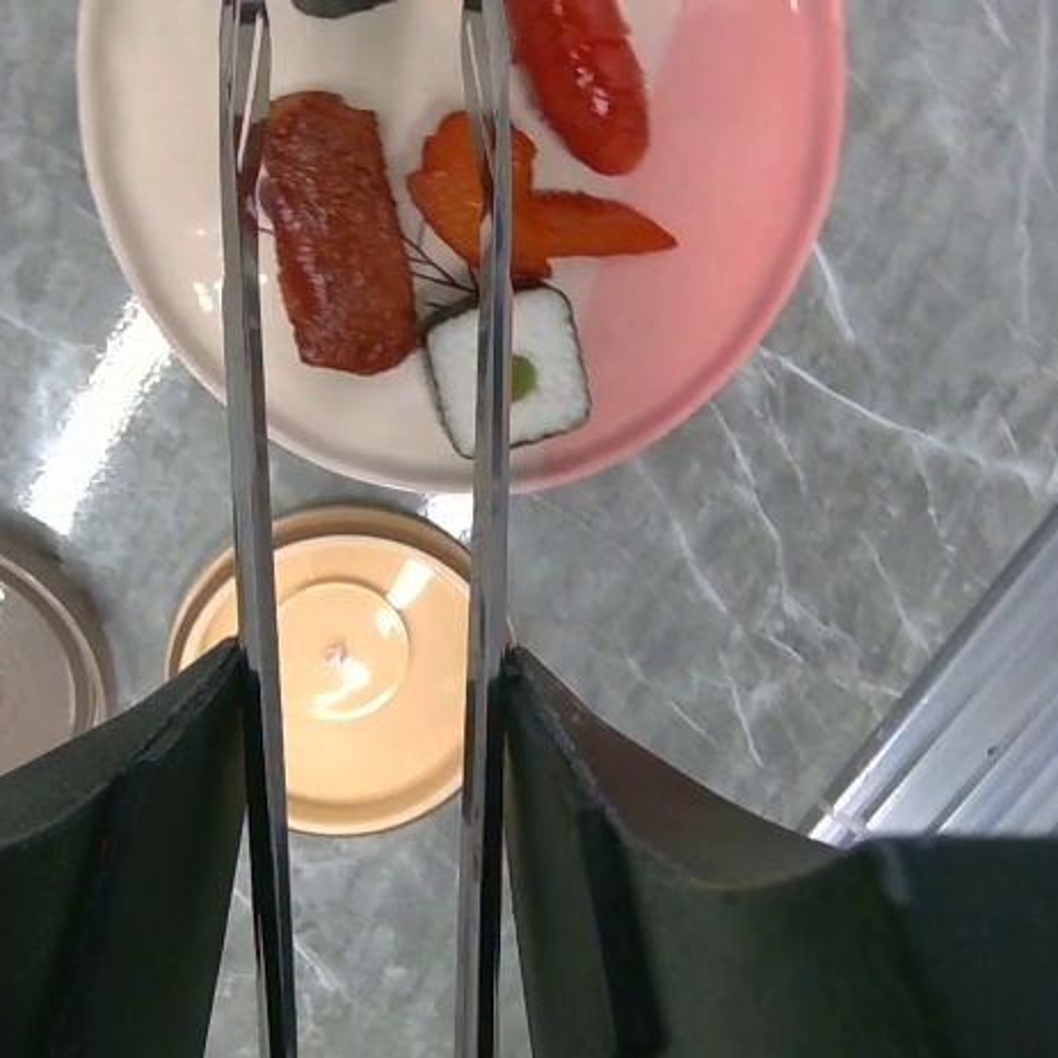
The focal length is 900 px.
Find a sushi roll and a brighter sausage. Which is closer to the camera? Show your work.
Sushi roll: at (549, 382), depth: about 24.9 cm
Brighter sausage: at (588, 81), depth: about 22.5 cm
Compare the depths: 22.5 < 24.9
Closer: brighter sausage
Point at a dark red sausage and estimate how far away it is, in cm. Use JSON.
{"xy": [332, 263], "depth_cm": 23.8}
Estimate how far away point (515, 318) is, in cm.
24.2
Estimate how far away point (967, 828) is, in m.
0.351
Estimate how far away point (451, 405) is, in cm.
24.9
